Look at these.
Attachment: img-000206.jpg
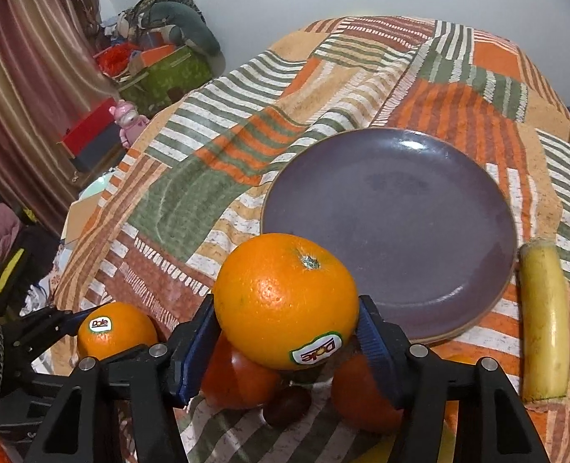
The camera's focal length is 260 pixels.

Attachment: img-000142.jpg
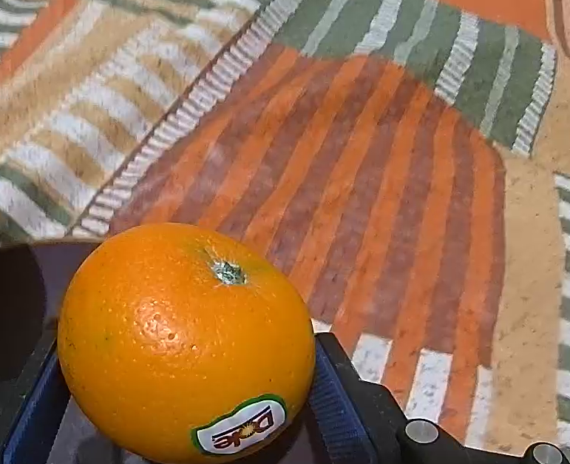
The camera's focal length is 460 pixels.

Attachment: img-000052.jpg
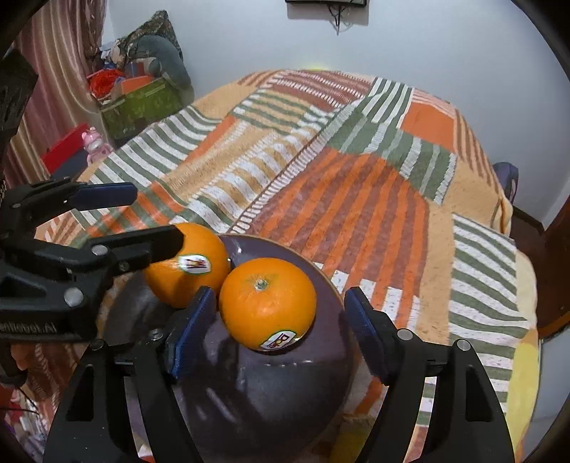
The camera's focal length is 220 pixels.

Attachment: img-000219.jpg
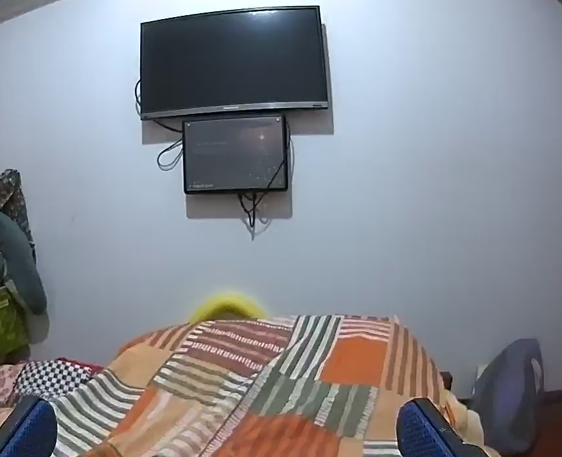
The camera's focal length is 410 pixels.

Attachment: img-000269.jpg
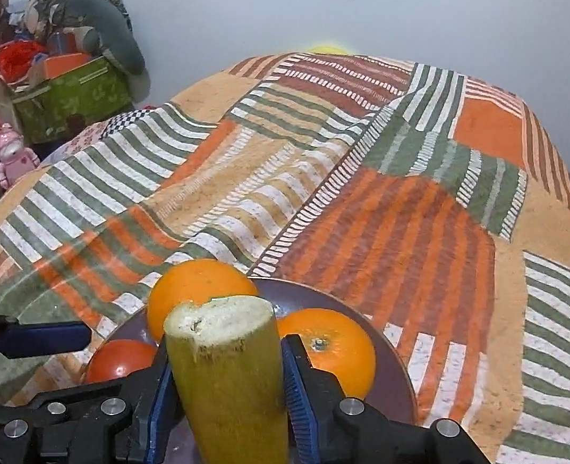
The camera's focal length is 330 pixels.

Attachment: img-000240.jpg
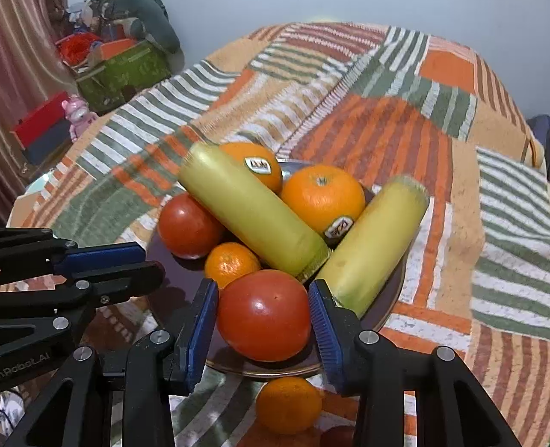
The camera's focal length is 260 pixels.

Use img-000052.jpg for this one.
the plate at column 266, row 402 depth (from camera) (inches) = 4.5
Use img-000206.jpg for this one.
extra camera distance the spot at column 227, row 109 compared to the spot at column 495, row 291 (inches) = 8.8
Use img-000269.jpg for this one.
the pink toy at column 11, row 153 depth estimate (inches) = 25.4
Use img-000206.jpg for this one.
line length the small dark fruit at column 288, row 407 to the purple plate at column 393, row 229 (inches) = 5.3
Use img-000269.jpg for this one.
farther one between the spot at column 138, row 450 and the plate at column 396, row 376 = plate at column 396, row 376
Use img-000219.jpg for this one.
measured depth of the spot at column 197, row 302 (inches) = 63.1
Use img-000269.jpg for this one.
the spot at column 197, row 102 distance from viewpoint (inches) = 17.1
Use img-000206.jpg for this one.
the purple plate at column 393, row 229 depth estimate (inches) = 6.8
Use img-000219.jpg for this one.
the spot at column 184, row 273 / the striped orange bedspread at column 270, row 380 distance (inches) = 39.0
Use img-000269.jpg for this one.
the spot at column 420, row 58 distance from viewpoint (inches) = 40.7
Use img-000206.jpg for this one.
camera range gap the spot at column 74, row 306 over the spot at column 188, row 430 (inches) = 3.6
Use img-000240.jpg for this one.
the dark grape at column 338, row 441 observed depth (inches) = 3.9
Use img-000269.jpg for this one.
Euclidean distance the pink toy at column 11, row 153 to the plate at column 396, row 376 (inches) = 38.5
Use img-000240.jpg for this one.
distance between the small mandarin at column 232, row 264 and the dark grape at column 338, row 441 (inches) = 4.8
